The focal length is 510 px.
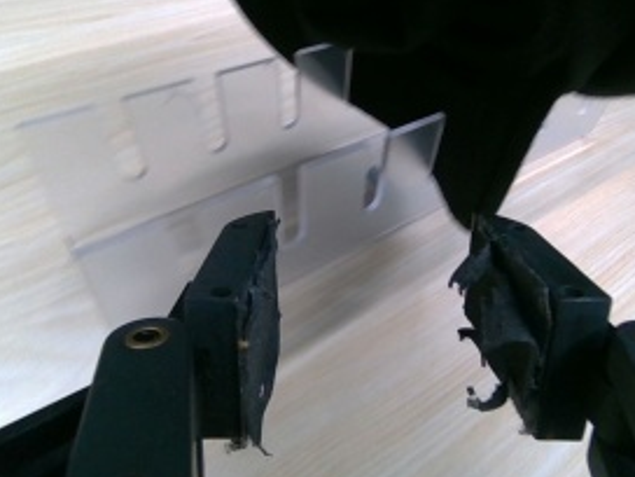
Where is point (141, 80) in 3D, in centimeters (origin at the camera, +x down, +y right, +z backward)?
(-9.8, -10.9, -31.4)

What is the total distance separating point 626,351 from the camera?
67 millimetres

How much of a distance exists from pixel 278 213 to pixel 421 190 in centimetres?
8.3

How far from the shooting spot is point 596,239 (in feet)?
0.850

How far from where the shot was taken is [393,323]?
0.218m

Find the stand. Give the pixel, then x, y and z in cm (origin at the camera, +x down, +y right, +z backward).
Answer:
(187,183), at (-2.5, -6.0, -23.6)

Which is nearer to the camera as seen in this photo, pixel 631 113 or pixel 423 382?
pixel 423 382

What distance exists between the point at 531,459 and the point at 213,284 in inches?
6.36

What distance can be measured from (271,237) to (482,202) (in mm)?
119

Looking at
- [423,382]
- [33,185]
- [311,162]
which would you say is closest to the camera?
[311,162]

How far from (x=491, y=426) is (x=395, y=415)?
37 millimetres

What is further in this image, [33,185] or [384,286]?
[33,185]

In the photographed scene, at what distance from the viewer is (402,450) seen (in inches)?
7.24

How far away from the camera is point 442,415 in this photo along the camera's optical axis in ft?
0.636

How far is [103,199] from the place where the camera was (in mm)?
216

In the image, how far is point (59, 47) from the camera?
0.328m

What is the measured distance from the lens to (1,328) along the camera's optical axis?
20.3 cm

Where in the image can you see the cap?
(491, 19)

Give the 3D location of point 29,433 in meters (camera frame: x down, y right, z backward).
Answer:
(0.023, -0.035, -0.062)
